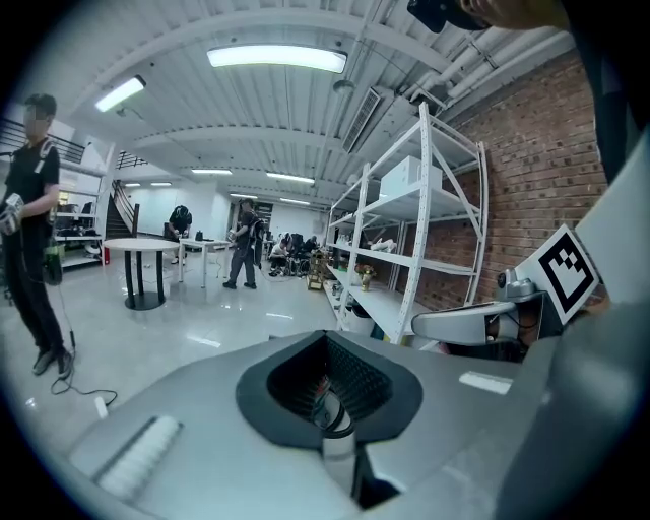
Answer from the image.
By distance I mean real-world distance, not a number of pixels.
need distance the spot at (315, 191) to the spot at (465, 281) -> ~493.6 cm
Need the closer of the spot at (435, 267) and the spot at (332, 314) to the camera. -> the spot at (435, 267)
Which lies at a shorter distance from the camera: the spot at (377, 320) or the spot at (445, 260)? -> the spot at (377, 320)
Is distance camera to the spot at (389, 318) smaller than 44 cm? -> no
